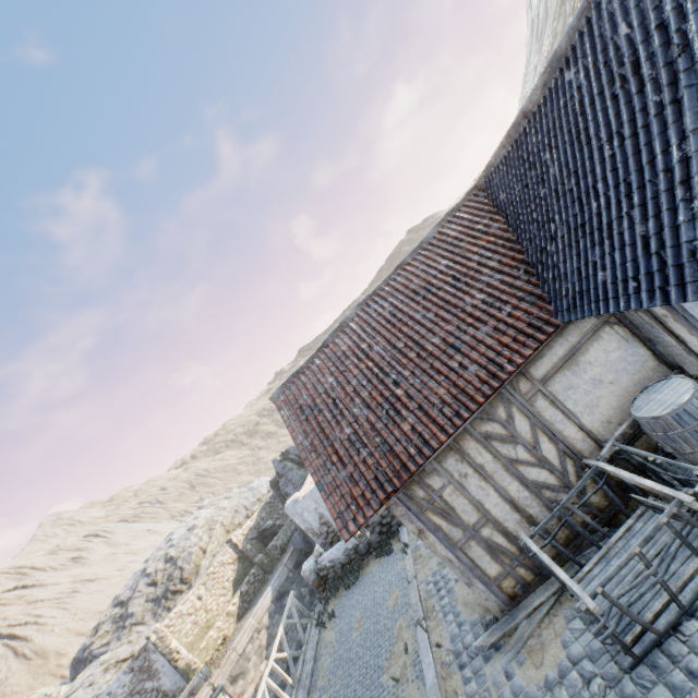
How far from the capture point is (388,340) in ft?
26.2

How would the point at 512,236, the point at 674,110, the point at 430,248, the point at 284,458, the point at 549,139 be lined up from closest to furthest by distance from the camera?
1. the point at 674,110
2. the point at 549,139
3. the point at 512,236
4. the point at 430,248
5. the point at 284,458

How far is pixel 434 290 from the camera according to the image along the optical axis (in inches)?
315

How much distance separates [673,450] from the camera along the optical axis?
5.37 meters

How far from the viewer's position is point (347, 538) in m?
6.11

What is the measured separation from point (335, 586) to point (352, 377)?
861cm

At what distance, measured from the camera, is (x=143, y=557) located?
63375 mm

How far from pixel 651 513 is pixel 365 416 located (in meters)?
4.86

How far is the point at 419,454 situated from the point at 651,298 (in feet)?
13.1

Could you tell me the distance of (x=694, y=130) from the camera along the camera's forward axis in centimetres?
333

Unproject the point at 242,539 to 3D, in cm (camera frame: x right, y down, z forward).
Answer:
(-689, 1234, 2262)

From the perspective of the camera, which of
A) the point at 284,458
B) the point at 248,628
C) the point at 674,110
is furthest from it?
the point at 284,458

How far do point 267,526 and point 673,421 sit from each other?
24348 mm

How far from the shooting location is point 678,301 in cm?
366

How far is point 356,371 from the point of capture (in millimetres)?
8125

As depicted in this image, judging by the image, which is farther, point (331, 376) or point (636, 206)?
point (331, 376)

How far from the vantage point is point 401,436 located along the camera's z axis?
657cm

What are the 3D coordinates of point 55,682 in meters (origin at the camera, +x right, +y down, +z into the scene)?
(-29.63, 33.59, 35.19)

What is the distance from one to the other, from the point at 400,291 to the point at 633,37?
5515mm

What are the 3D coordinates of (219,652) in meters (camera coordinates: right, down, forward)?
(-6.29, 14.78, 16.98)

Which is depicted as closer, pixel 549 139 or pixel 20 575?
pixel 549 139

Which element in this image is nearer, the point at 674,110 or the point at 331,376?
the point at 674,110

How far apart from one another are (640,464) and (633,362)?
1.70 metres
